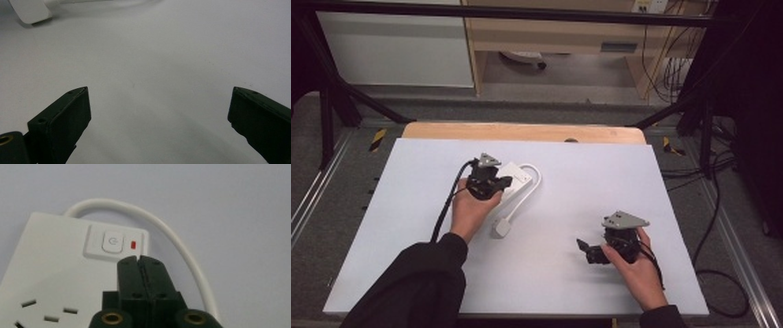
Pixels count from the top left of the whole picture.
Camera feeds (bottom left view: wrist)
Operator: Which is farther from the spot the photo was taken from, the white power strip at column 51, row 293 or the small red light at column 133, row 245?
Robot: the small red light
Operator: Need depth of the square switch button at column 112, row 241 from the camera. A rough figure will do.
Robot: ~7 in
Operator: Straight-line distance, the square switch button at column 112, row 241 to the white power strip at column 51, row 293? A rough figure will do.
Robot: ~2 in
